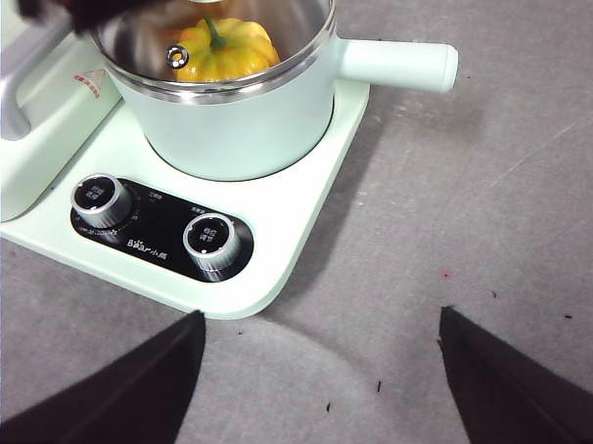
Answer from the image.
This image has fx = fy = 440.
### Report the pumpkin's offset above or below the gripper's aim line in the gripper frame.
Up: 0.069 m

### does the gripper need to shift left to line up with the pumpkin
Yes

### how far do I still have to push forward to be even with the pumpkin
About 0.235 m

